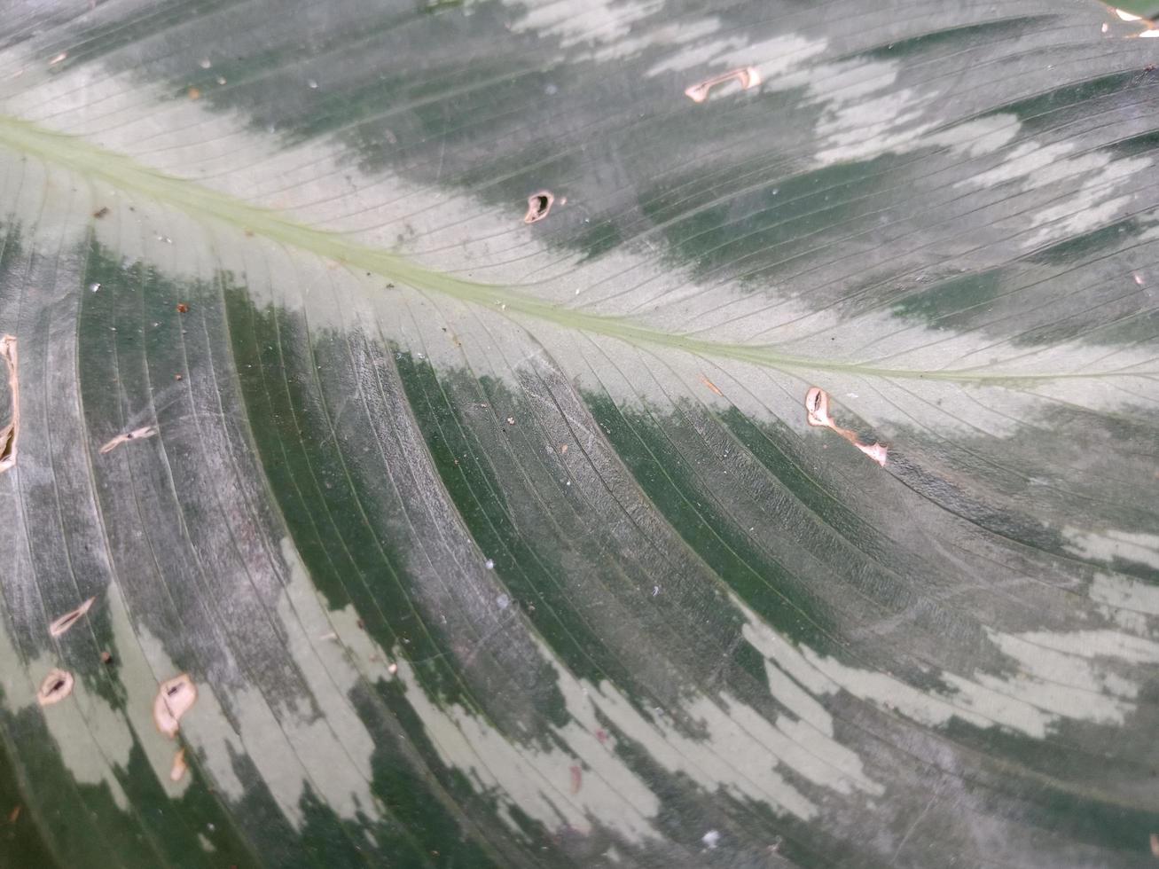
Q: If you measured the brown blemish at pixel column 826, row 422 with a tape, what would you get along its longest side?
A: 0.7 inches
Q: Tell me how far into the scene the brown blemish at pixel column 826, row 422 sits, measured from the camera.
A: 5.4 inches
